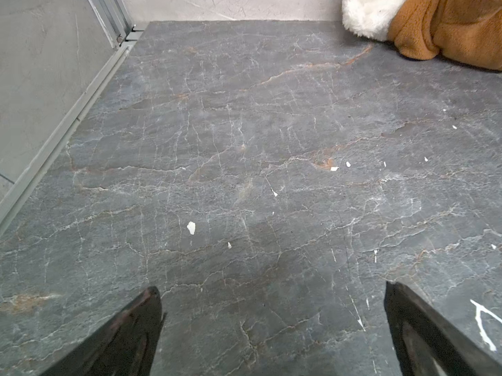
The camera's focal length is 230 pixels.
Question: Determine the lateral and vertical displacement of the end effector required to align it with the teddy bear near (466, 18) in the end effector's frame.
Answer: Shift 19.3 cm right and 11.1 cm up.

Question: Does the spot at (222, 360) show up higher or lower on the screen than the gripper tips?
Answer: In the 2D image, the spot at (222, 360) appears lower than the gripper tips.

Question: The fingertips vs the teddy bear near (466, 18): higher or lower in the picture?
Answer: In the picture, the fingertips appear lower than the teddy bear near (466, 18).

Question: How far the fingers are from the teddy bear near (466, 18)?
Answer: Distance is 30.3 cm.

